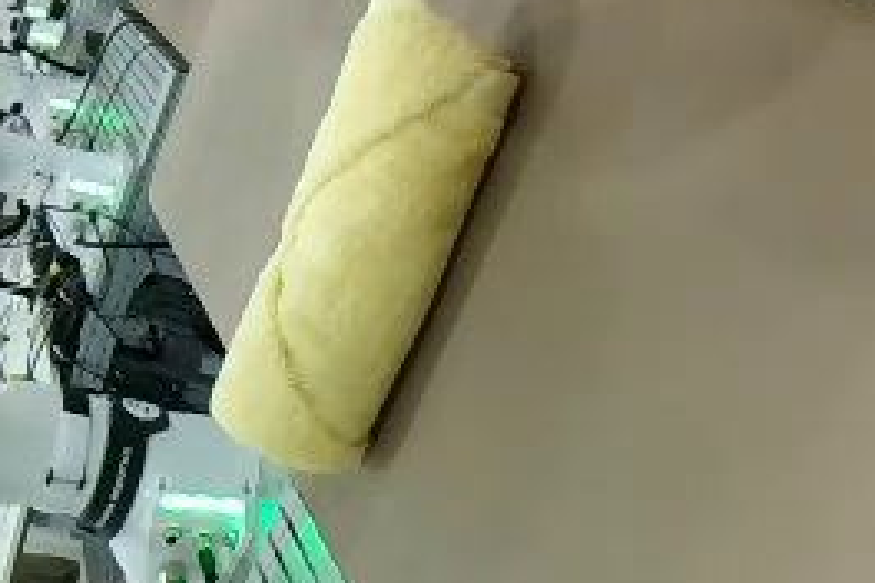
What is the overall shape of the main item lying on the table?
It is roughly cylindrical and elongated.
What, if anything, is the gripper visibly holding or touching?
Nothing; no gripper is visible
What size is the yellow towel at [356, 233] along its longest edge, in millimeters? Tell me briefly.
close to 218mm
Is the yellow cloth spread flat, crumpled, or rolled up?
Rolled up
